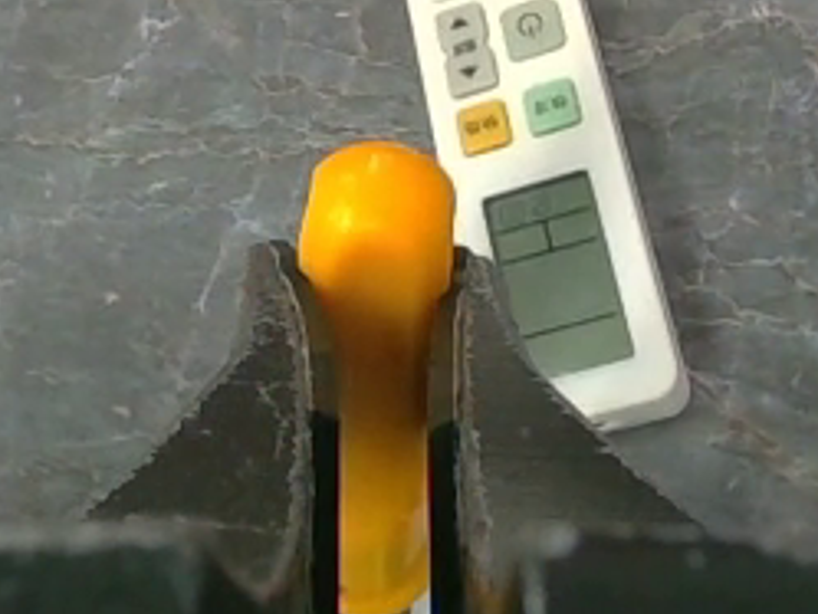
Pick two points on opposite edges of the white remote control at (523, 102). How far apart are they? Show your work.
Real size ≈ 3.6 cm
Opposite edges: (433, 126), (607, 80)
Size in pixels = √((607 - 433)² + (126 - 80)²) = 180 px
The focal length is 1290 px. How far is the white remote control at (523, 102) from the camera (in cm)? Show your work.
Distance from the camera = focal length × real size / size in pixels = 1290 × 3.6 / 180 = 25.8 cm
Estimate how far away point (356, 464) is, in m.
0.14
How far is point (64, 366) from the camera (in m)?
0.28
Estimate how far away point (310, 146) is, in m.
0.29
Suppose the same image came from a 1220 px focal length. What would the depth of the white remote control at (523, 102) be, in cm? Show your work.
Distance from the camera = focal length × real size / size in pixels = 1220 × 3.6 / 180 = 24.4 cm
